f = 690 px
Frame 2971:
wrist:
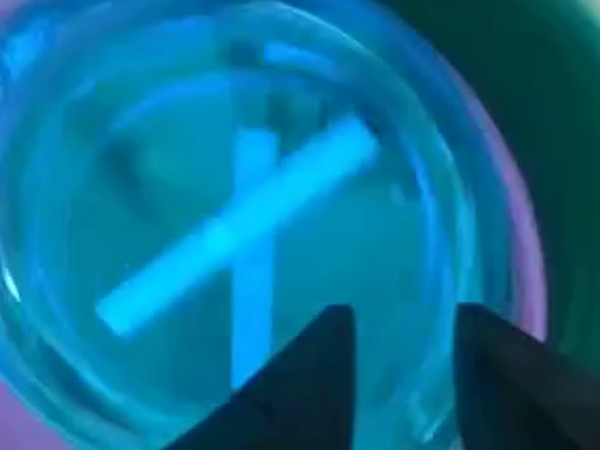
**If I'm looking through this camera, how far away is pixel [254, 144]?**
roughly 184 mm

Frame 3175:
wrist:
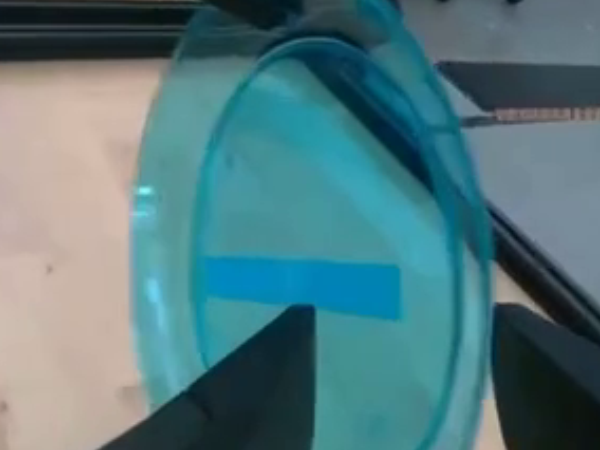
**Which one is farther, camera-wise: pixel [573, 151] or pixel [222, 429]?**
pixel [573, 151]

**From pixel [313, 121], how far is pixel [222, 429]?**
roughly 111 mm

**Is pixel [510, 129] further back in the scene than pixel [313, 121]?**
yes

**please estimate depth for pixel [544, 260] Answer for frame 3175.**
roughly 429 mm

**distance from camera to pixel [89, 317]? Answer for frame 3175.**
roughly 340 mm

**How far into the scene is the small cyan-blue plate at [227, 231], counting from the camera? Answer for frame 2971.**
roughly 195 mm

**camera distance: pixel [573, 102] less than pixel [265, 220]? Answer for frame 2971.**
yes

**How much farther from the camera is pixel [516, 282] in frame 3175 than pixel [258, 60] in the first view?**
259 mm

